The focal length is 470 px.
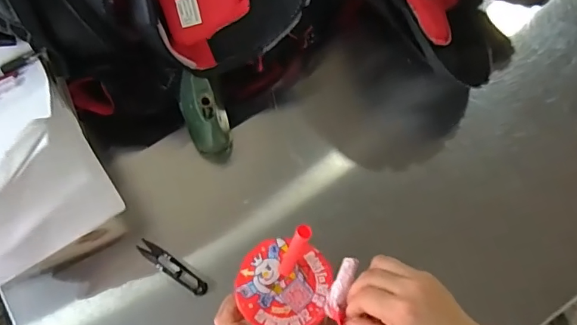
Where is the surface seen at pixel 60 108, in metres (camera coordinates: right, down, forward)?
(-0.255, -0.060, 0.524)

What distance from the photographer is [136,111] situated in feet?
1.960

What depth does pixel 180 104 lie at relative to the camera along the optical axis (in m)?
0.633

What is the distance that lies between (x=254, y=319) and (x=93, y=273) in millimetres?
270

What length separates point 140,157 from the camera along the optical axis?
0.670m

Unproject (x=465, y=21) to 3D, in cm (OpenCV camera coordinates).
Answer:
(24.4, -19.2, 66.4)

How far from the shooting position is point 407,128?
690 millimetres

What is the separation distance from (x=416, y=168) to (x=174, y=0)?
0.364 m

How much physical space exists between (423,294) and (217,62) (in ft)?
1.256

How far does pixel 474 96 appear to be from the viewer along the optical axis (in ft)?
2.170

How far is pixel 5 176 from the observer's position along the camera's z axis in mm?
409

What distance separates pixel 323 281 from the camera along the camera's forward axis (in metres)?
0.435

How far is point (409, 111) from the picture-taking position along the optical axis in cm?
69.2

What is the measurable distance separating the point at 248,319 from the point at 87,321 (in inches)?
9.50

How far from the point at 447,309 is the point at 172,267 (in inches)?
13.08

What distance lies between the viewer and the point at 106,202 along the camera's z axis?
0.505 meters

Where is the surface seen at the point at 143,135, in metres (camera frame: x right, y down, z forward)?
(-0.193, -0.035, 0.626)
